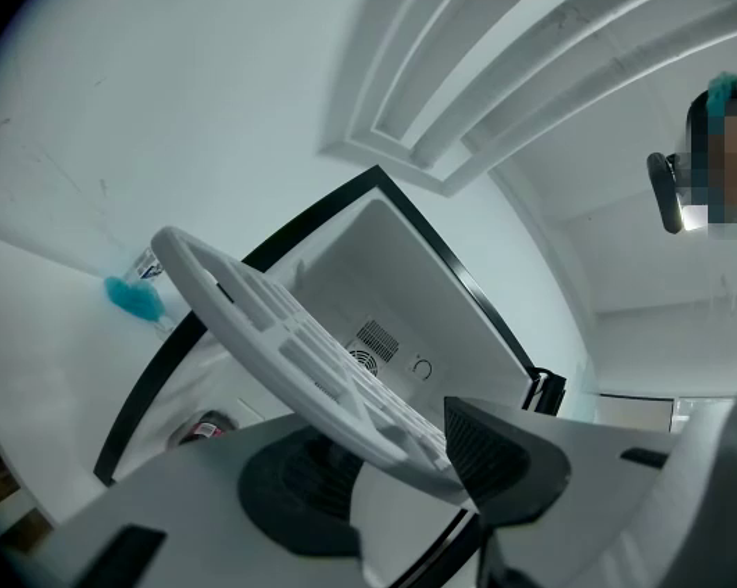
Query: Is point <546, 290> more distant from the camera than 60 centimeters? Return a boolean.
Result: true
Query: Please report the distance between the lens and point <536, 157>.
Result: approximately 118.7 centimeters
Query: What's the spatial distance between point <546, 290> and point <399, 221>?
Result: approximately 166.8 centimeters
